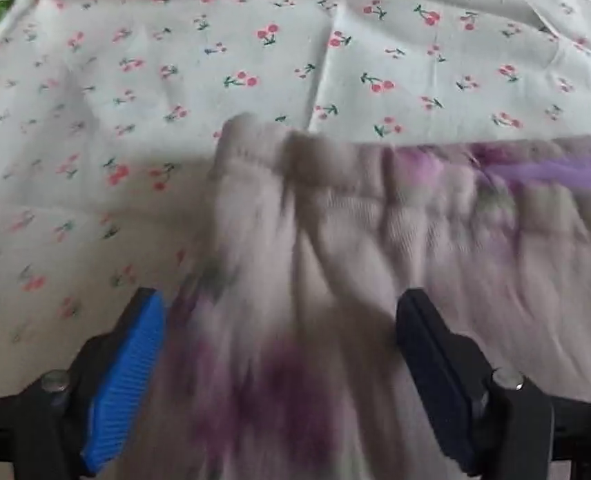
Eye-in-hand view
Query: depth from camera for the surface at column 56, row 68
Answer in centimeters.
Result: 24.4cm
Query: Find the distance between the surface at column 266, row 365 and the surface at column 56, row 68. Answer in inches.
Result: 9.9in
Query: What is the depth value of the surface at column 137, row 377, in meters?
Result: 0.095m
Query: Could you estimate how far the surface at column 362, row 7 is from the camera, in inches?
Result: 9.1in
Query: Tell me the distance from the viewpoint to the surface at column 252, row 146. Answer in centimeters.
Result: 15.4cm
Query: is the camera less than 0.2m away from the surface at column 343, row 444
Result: Yes
